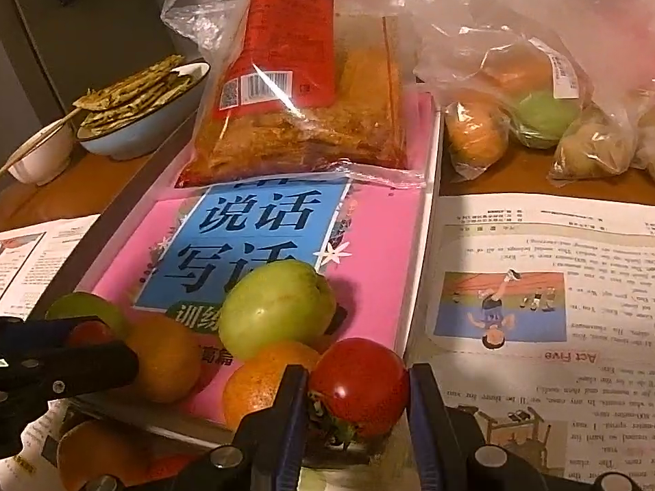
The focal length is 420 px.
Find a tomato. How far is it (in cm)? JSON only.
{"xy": [359, 381], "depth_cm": 10.6}
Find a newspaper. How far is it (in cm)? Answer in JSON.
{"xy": [1, 272], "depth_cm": 32.1}
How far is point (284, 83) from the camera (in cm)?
25.0
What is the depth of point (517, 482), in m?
0.07
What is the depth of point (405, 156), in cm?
26.0
